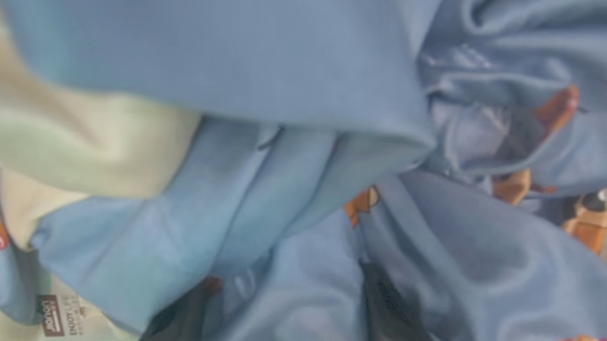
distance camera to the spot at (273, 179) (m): 0.071
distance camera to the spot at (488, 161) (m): 0.076
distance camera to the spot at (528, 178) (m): 0.089
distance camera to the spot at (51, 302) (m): 0.106
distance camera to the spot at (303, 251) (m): 0.083
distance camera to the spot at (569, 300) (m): 0.079
